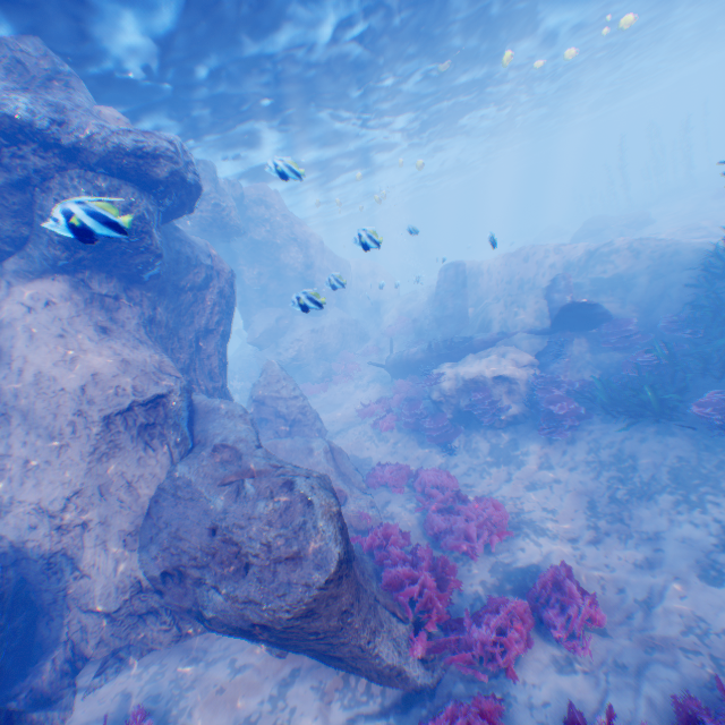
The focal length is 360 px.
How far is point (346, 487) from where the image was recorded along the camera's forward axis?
10.6 metres

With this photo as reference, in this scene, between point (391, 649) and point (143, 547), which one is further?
point (143, 547)

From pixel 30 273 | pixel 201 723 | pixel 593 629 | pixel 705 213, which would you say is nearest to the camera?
pixel 201 723

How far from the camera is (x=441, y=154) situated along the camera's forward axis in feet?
119

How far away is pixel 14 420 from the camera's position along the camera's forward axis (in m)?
7.18

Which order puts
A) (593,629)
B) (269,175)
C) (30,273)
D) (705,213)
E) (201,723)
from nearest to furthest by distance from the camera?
(201,723), (593,629), (30,273), (269,175), (705,213)

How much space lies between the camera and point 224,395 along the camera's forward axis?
12.2 metres

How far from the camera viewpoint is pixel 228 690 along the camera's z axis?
5691 millimetres

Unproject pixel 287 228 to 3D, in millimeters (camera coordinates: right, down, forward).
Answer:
(-4825, -8598, 23219)

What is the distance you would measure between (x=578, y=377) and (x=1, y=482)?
616 inches

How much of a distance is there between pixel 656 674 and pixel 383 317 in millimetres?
26372

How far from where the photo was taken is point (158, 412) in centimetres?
785

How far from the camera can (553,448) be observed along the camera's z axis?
11.2 meters

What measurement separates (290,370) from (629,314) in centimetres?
1854

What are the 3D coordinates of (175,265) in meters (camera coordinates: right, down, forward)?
(-5.56, -2.87, 10.75)

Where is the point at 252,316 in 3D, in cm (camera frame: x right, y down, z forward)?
(-803, -333, 2634)

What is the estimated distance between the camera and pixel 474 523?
888cm

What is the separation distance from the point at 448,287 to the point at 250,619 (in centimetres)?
1847

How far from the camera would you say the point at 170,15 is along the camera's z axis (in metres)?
8.53

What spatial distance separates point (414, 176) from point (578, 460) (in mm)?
39793

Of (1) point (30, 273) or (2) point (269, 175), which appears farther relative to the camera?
(2) point (269, 175)

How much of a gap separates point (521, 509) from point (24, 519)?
10.9 metres

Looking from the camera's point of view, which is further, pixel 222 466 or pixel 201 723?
pixel 222 466
